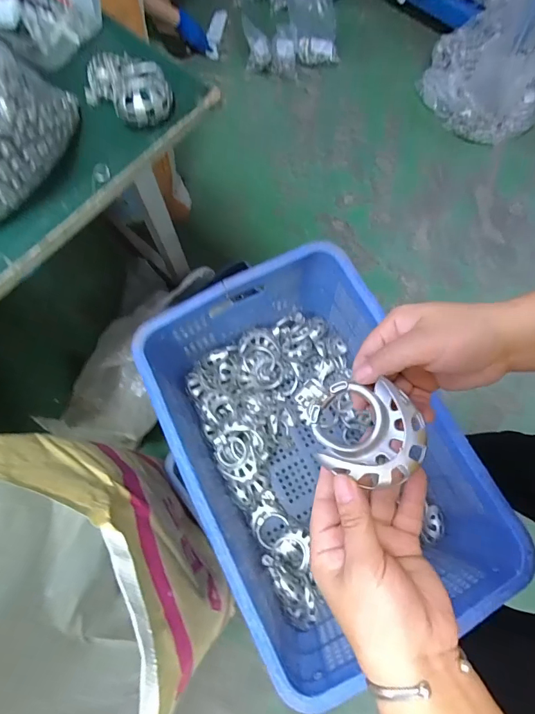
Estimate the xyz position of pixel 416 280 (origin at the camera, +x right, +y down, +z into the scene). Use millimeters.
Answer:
(433, -223, 1170)

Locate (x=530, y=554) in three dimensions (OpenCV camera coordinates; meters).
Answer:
(0.313, 0.235, 0.478)

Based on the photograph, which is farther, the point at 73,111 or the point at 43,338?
the point at 43,338

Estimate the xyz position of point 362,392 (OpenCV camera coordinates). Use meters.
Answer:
(0.069, 0.026, 0.291)

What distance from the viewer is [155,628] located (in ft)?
1.346

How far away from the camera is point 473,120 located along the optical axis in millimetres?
1198

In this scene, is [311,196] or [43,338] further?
[311,196]

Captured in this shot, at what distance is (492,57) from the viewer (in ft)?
3.629

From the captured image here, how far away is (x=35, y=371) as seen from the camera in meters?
1.147

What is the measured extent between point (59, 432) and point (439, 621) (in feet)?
3.021

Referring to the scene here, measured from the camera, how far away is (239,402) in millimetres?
781

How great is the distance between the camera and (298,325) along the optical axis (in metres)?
0.816

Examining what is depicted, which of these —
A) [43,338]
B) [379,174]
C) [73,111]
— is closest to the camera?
[73,111]

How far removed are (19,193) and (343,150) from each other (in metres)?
1.139

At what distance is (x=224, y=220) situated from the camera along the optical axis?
140.7 centimetres

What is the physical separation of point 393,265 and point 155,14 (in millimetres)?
1247

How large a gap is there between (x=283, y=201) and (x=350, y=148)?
27.3 cm

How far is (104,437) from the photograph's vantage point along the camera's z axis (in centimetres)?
93.2

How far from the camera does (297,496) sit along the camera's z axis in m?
0.769

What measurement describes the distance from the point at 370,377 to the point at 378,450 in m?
0.050

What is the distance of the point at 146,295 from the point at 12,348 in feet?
1.318

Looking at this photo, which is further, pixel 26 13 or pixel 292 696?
pixel 26 13

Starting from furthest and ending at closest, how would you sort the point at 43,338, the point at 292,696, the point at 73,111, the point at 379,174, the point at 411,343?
the point at 379,174 > the point at 43,338 > the point at 73,111 > the point at 292,696 > the point at 411,343
